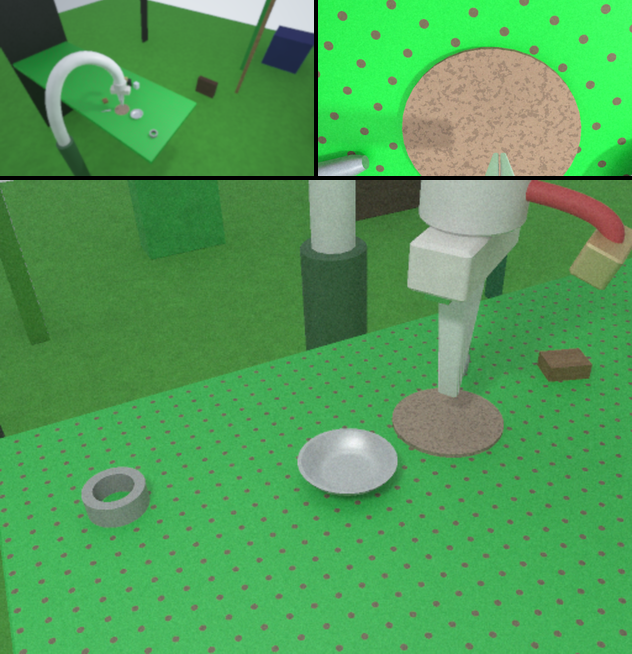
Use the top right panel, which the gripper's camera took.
**Question:** gripper to the coaster move?? left right up down fwd back
(Unit: centimeters) Roughly is fine. Number only. Use signs: + is right and down and forward.
**Answer:** +0, -1, +3

